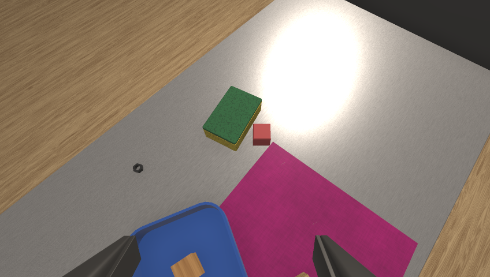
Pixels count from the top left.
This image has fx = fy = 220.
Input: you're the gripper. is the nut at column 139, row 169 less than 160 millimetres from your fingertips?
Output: Nope
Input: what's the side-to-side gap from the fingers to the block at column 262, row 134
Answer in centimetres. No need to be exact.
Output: Best guess: 4 centimetres to the right.
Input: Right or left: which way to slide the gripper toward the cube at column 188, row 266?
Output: Left!
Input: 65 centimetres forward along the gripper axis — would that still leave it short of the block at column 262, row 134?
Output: Nope
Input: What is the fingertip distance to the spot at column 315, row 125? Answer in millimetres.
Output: About 413 millimetres straight-line.
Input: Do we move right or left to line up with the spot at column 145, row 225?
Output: From what I can see, left.
